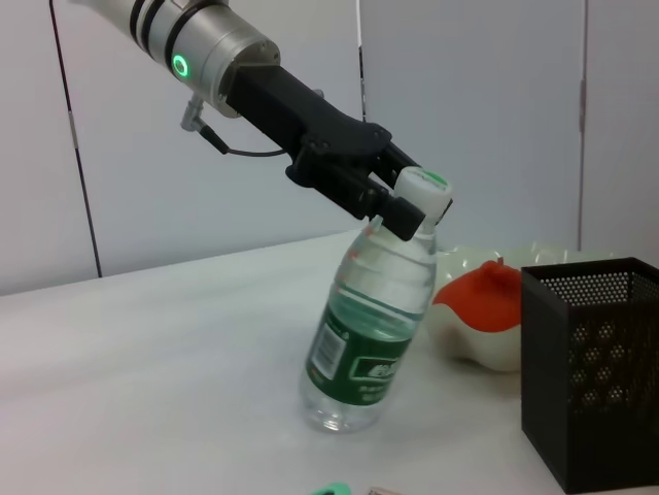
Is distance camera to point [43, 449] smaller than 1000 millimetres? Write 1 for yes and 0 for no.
1
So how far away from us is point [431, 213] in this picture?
35.8 centimetres
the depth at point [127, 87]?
80.8 centimetres
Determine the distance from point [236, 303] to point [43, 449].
28.5 centimetres
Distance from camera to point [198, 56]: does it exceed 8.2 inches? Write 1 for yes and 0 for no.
1
